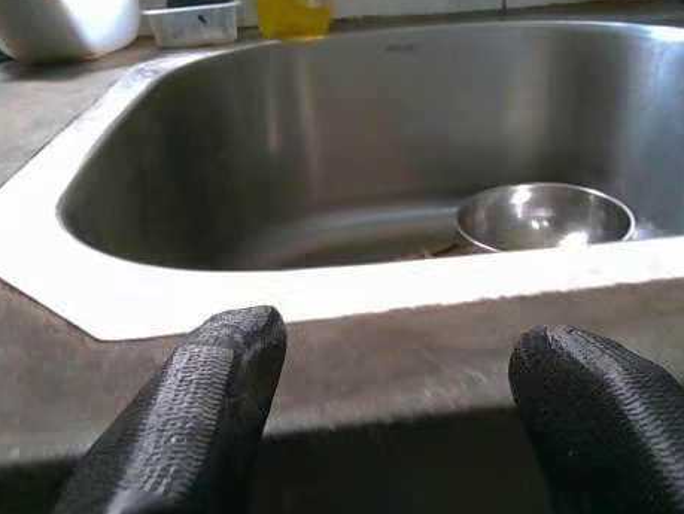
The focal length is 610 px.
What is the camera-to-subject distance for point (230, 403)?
7.2 centimetres

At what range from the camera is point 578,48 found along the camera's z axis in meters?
0.558

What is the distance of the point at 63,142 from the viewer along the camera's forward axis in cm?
32.1

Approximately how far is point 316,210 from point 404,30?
0.631 feet

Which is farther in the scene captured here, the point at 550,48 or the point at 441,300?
the point at 550,48

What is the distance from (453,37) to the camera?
583mm

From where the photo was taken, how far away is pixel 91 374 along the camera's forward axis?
13.7cm

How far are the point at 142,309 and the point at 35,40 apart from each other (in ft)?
1.457

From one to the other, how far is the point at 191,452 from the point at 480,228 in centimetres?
50.4

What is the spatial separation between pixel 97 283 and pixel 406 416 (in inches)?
4.10

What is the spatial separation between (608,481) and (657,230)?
20.33 inches

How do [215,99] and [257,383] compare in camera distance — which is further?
[215,99]

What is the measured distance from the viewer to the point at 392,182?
24.98 inches

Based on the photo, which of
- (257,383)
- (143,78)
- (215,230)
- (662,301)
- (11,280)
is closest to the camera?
(257,383)

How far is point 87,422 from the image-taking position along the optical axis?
12.4cm

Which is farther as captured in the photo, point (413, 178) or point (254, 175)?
point (413, 178)

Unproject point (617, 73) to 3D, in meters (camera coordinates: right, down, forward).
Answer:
(0.246, -0.163, 0.541)

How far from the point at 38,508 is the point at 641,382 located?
0.113 metres

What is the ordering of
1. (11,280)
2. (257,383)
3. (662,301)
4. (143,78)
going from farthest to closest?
(143,78) → (11,280) → (662,301) → (257,383)

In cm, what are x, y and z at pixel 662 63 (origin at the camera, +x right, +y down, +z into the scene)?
(26.9, -16.3, 50.8)

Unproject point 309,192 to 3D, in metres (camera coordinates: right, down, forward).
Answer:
(-0.033, -0.063, 0.612)

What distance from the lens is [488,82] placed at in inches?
23.39

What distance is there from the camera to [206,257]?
0.484 metres
